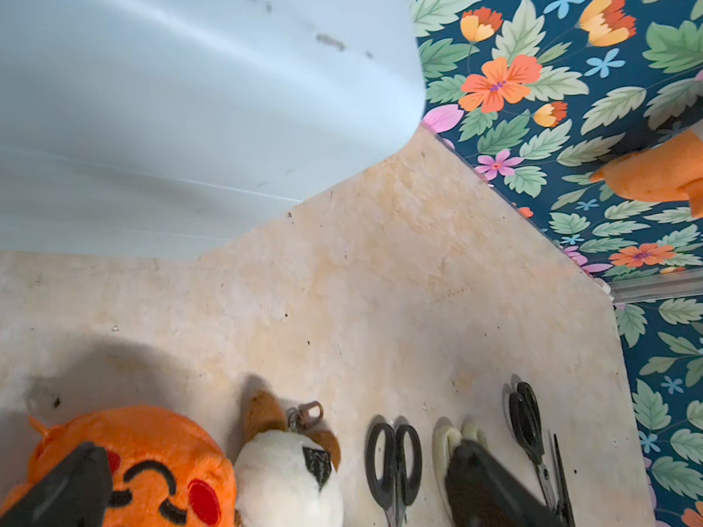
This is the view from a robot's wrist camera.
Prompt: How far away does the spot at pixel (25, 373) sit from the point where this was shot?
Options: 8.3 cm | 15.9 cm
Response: 15.9 cm

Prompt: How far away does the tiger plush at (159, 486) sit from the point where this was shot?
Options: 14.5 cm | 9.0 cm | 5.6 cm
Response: 14.5 cm

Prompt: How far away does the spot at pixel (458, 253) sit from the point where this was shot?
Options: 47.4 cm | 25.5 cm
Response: 47.4 cm

